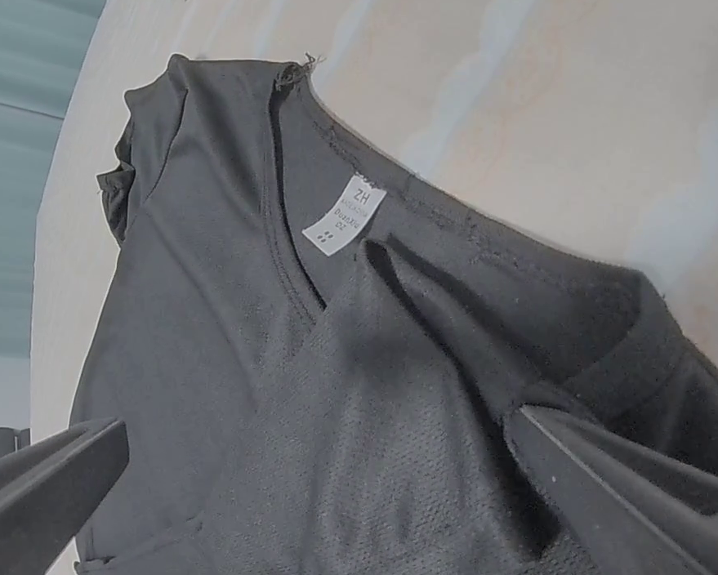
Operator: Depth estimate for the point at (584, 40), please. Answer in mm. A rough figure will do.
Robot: 98
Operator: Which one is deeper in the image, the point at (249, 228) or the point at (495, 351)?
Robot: point at (249, 228)
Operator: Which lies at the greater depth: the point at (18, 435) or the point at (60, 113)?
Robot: point at (18, 435)
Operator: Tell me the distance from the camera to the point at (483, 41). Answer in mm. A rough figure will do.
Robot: 121
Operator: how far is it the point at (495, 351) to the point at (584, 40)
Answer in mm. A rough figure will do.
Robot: 88
